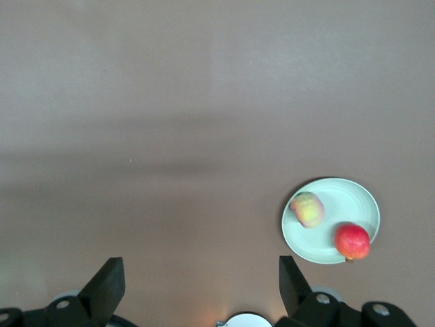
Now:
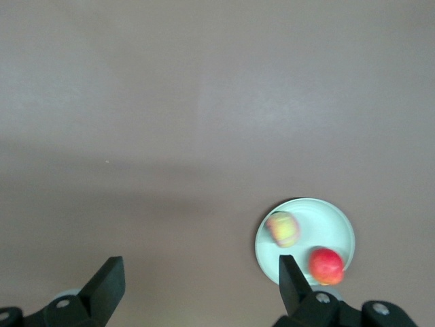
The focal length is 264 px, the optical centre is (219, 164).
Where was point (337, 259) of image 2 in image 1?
[363, 235]
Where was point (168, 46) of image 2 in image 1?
[175, 36]
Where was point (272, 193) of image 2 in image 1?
[295, 175]
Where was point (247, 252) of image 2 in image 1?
[274, 232]
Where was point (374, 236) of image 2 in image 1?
[401, 208]
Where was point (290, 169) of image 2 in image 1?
[312, 150]
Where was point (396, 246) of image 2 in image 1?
[425, 217]
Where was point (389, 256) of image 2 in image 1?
[417, 226]
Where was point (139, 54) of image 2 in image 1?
[147, 48]
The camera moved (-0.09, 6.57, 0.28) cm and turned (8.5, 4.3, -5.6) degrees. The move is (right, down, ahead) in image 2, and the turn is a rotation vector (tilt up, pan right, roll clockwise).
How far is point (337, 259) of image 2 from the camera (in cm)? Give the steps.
In image 1: (363, 235)
Lens distortion: small
Corrected for the turn = (363, 235) rotated by (-8.5, -4.3, 5.6) degrees = (336, 289)
Disparity in y = 289 − 259 = 30 px
Pixels from centre = 289 − 164 = 125 px
Depth = (focal length × move down − pixels from centre × move ahead) / disparity = (264 × 6.57 − 125 × 0.28) / 30 = (1734.48 − 35) / 30 = 1699.48 / 30 = 56.6 cm
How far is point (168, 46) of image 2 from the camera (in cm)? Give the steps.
In image 1: (175, 36)
Lens distortion: small
Corrected for the turn = (175, 36) rotated by (-8.5, -4.3, 5.6) degrees = (168, 76)
Disparity in y = 76 − 46 = 30 px
Pixels from centre = 76 − 164 = -88 px
Depth = (focal length × move down − pixels from centre × move ahead) / disparity = (264 × 6.57 − (-88) × 0.28) / 30 = (1734.48 − (-24.64)) / 30 = 1759.12 / 30 = 58.6 cm
